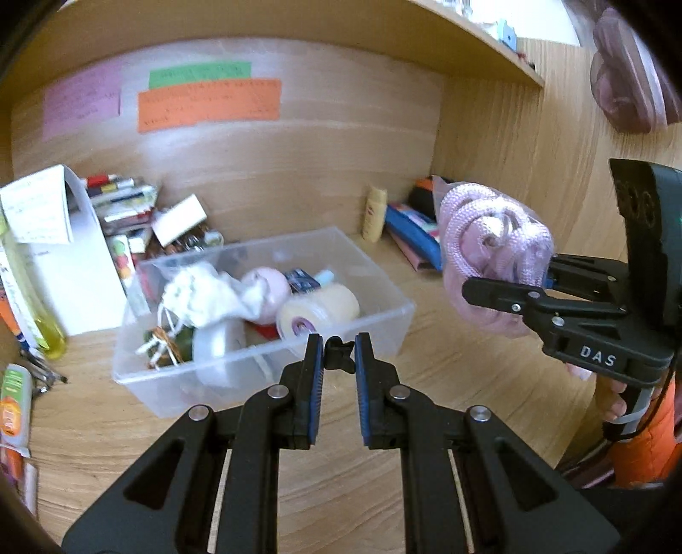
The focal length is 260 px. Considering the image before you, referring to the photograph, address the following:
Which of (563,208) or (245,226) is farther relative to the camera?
(245,226)

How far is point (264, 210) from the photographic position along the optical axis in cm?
39.7

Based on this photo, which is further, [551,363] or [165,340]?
[551,363]

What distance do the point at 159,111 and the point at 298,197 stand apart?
26.4 cm

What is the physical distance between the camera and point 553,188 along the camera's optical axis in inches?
10.93

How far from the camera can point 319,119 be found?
0.35 m

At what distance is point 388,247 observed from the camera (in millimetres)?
474

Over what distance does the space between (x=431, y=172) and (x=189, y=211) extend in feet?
1.49

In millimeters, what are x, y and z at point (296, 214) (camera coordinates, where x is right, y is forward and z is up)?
(-77, 429, 102)

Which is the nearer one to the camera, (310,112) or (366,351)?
(366,351)

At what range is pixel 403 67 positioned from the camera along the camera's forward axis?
1.126 feet

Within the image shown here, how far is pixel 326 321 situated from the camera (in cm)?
21.9

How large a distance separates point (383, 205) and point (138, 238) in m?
0.37

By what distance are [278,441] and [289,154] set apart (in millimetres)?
386

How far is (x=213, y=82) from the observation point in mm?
249

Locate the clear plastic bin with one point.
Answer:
(383,323)

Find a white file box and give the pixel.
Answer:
(76,263)

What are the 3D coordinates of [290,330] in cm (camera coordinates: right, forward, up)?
(-4.8, 24.1, -5.2)

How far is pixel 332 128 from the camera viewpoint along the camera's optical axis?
0.37 meters
